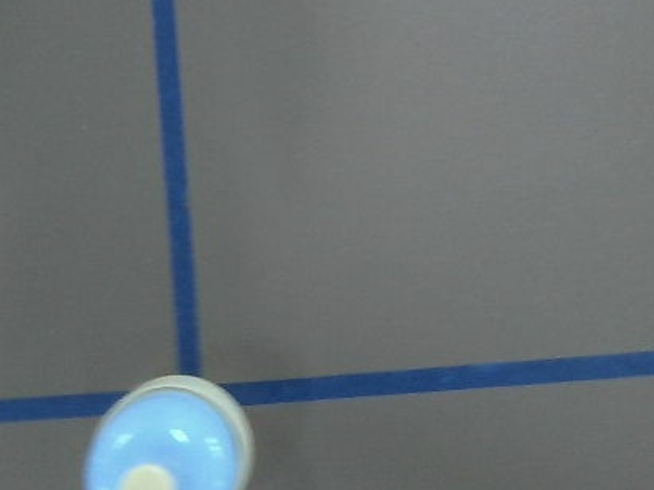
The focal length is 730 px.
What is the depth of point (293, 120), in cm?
31.6
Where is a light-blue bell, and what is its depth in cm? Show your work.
Pixel: (171, 452)
Edge pixels: (89, 453), (252, 453)
Apparent size = 252 - 89 = 163 px
True size ~ 6.3 cm
Depth = focal length * true size / apparent size = 730 * 6.3 / 163 = 28.2 cm
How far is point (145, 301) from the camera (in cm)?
31.6
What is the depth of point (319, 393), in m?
0.309
